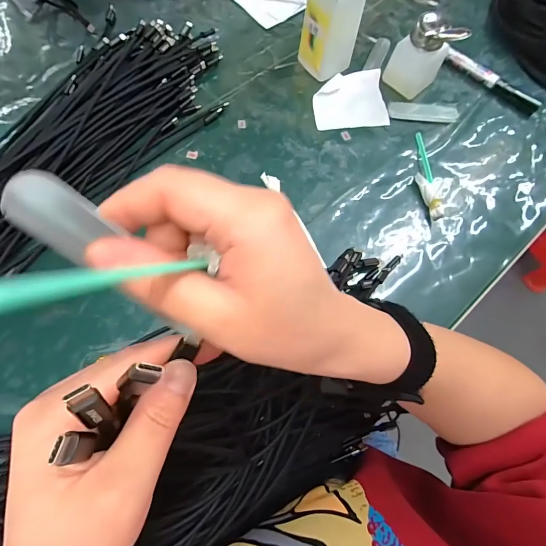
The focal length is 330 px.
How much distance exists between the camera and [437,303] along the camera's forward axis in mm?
352

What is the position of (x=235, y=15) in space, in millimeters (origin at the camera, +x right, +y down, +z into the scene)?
(-55, -377, 484)

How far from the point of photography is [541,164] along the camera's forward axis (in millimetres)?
414

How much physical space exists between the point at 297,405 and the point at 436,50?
0.43 m

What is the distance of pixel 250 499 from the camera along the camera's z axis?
0.855 ft

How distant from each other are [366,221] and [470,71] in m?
0.28

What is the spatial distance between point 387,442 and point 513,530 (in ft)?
1.20

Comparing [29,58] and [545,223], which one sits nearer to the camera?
[545,223]

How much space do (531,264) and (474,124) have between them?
3.473 ft

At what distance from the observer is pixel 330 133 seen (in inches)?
16.28

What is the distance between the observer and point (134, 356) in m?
0.14

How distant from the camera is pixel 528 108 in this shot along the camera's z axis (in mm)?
443

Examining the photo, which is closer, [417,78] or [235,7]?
[417,78]

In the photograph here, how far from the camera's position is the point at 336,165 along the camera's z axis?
1.309ft

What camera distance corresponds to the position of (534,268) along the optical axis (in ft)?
3.99

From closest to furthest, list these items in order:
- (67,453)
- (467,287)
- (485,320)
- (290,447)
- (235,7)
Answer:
1. (67,453)
2. (290,447)
3. (467,287)
4. (235,7)
5. (485,320)

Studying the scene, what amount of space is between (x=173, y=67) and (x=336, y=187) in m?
0.25

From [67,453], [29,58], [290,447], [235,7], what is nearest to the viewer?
[67,453]

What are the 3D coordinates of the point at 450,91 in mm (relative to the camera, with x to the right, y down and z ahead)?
(241, -247, 449)

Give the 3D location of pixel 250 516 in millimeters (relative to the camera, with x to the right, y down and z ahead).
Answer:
(-18, 191, 261)

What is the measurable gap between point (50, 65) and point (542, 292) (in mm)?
1559

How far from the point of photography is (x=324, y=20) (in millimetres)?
376
